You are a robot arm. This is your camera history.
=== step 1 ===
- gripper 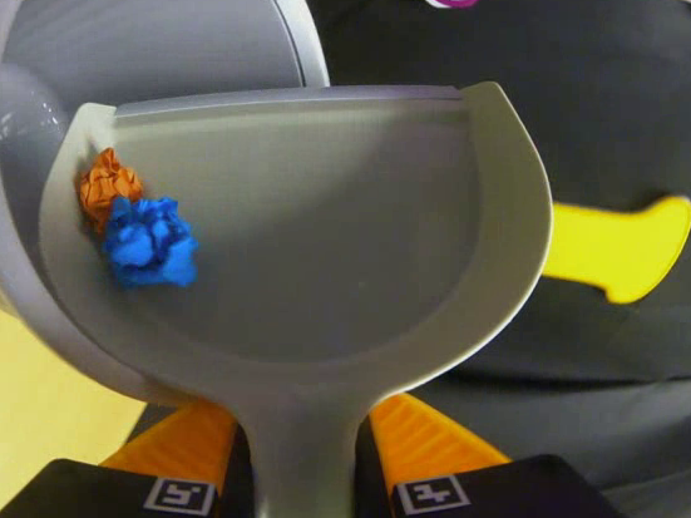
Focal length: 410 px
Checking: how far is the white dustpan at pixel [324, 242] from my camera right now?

The depth is 163mm.

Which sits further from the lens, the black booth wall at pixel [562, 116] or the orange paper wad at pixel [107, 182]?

The black booth wall sits farther back.

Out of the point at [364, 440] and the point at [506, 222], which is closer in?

That would be the point at [364, 440].

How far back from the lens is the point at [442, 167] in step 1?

166mm or so.

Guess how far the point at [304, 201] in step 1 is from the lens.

It's 163mm away.

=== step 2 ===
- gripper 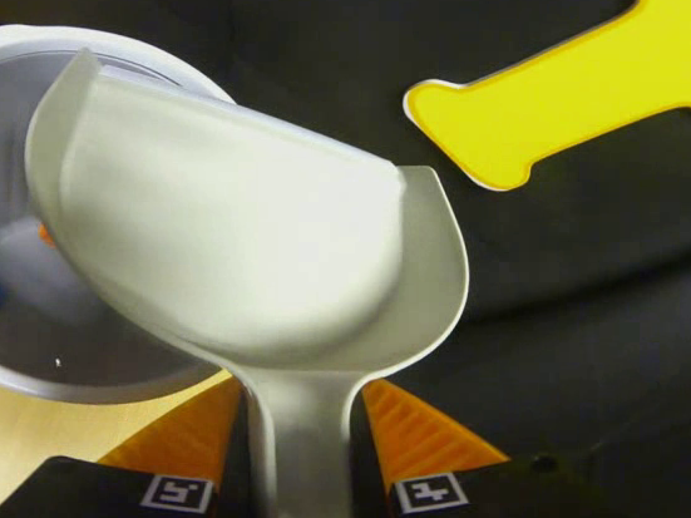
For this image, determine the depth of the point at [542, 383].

That's 480mm.

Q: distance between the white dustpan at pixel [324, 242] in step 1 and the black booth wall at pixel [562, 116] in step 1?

About 179mm.

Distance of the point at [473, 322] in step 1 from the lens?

It's 138mm away.

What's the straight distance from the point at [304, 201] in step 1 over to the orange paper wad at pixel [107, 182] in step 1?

About 85mm, straight-line.

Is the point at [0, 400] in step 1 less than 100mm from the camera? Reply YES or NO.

NO.

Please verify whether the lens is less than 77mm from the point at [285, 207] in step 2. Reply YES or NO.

NO.

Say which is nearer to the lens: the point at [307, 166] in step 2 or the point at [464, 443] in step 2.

I'd say the point at [464, 443] in step 2.

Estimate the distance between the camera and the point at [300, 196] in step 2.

I'd say 169mm.

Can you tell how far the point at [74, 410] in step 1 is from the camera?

346mm, roughly.

